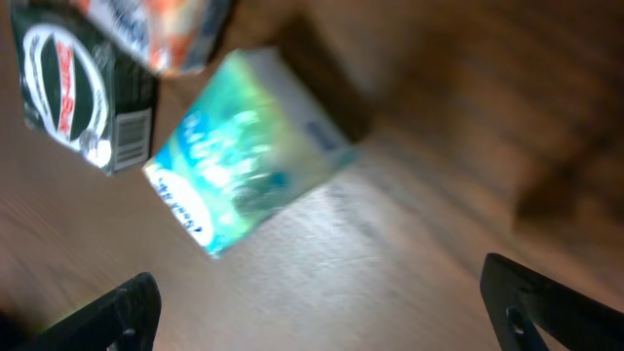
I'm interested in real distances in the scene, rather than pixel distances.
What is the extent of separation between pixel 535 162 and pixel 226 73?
10.1cm

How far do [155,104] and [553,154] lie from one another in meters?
0.163

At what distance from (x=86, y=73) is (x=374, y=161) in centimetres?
12.7

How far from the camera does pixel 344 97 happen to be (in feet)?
0.382

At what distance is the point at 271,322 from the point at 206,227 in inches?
3.30

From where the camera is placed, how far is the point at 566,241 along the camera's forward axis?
103 mm

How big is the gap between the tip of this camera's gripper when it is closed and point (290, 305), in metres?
0.079

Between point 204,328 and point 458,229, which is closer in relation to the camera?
point 458,229

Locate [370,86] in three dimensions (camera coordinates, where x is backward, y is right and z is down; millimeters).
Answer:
(-112, 22, -31)

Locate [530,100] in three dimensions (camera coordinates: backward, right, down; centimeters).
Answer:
(-9.4, 6.7, -2.2)

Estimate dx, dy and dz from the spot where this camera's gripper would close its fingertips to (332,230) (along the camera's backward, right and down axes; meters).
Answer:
(-0.044, 0.011, -0.010)

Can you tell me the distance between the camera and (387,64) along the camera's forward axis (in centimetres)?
10.7

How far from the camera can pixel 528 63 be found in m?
0.091

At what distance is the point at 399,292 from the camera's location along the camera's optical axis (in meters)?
0.136

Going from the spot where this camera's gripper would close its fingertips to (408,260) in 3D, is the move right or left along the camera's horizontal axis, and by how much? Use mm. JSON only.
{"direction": "right", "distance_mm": 41}

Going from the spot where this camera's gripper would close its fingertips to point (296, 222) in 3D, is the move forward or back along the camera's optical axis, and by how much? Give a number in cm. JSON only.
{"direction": "forward", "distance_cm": 5.0}

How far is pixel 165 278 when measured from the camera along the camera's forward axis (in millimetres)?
203

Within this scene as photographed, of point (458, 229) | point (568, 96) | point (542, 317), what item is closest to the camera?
point (542, 317)

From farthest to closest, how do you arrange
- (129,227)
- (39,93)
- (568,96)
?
(129,227), (39,93), (568,96)

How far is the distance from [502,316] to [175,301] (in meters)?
0.193

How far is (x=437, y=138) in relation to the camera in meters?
0.108

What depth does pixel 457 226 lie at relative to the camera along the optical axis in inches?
4.56

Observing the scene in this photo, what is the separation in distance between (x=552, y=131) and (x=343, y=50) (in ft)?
0.231

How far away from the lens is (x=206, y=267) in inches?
7.20

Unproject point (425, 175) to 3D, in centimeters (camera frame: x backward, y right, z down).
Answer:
(-11.4, 4.2, 0.0)

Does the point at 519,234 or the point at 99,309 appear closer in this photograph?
the point at 99,309

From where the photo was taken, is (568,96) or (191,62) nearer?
(568,96)
